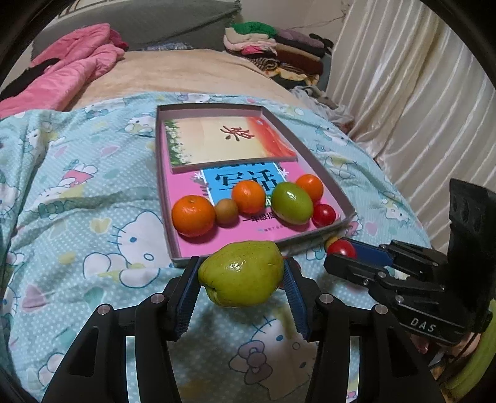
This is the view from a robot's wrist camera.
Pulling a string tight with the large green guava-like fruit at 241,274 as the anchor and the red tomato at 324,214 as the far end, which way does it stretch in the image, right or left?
right
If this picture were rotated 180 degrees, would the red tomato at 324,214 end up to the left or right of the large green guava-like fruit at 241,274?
left
